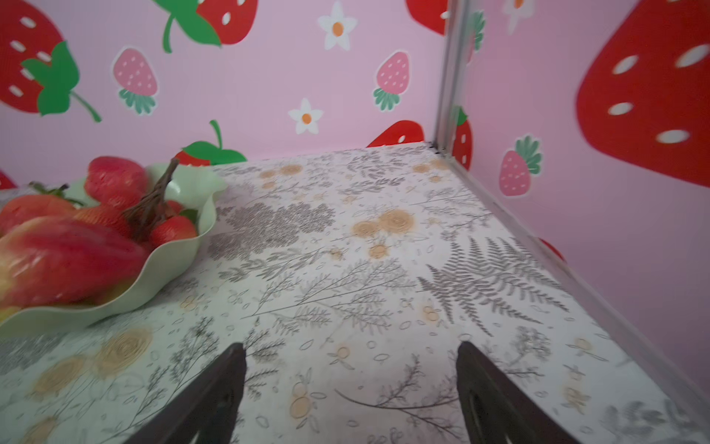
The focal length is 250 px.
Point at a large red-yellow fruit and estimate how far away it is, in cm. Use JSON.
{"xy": [65, 259], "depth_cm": 15.5}
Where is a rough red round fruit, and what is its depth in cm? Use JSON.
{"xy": [176, 228], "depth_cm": 23.5}
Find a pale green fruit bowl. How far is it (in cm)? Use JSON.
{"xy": [196, 187], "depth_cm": 31.4}
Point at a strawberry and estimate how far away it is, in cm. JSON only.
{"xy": [521, 161], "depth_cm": 33.3}
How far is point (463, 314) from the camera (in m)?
0.207
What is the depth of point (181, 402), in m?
0.065
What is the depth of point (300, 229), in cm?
30.6
